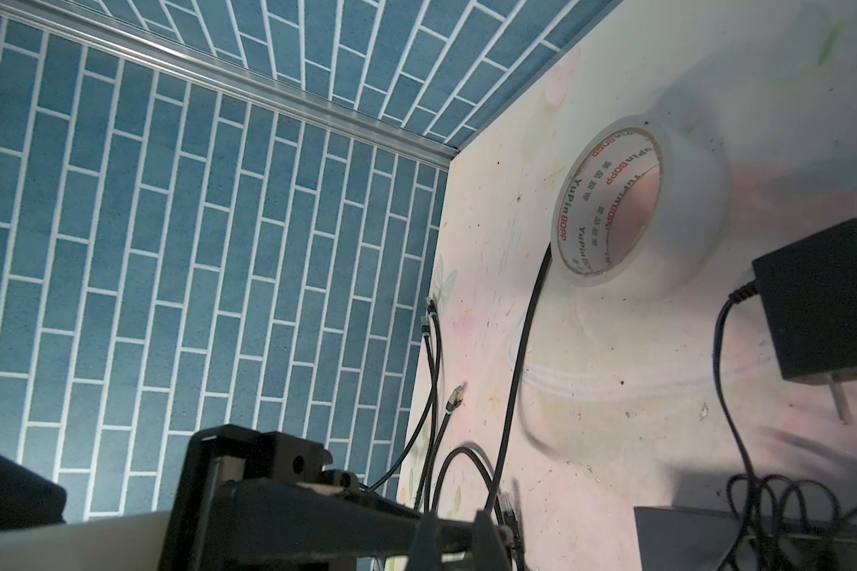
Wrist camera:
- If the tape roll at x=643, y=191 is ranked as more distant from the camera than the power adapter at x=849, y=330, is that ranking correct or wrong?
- Correct.
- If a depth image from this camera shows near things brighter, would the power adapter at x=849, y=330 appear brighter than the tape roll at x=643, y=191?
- Yes.
